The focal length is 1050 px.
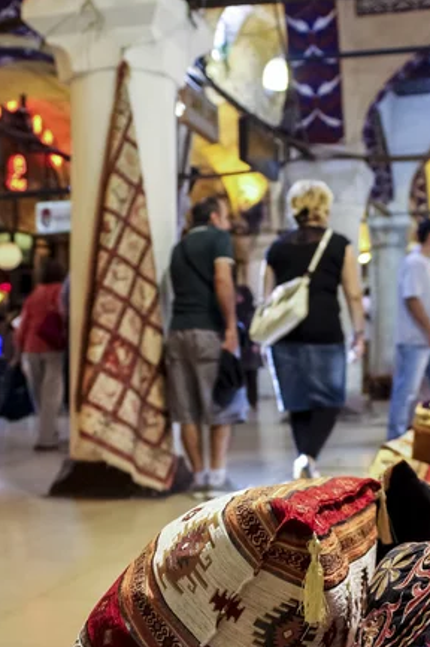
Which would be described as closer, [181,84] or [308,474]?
[308,474]

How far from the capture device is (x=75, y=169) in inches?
217

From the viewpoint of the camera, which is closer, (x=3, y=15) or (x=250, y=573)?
(x=250, y=573)

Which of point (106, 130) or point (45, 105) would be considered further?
point (45, 105)

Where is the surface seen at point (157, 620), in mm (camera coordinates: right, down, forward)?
(-58, 298, 1044)

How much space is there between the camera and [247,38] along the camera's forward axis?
37.4ft

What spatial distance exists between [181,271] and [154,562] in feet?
13.7

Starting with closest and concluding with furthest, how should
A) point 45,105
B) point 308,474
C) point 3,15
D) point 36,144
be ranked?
point 308,474 → point 3,15 → point 36,144 → point 45,105

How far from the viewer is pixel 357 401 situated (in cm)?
1448

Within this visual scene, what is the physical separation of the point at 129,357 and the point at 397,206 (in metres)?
11.0

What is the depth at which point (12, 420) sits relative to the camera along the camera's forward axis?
9.89 m

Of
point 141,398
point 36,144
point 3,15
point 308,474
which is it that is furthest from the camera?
point 36,144

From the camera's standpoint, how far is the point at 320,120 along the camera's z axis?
34.1 ft

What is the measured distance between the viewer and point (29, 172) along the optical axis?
16.3m

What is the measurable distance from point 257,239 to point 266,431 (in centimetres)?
502

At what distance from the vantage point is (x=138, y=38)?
17.8ft

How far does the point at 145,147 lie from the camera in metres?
5.41

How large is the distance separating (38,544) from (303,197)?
1.96 meters

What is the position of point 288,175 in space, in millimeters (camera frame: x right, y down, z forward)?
(747, -1490, 10673)

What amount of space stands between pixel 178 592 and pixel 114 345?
4.18 meters

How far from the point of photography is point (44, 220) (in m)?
14.4

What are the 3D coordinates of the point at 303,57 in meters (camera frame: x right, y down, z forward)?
(0.78, -2.33, 9.33)

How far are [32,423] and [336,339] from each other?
653cm
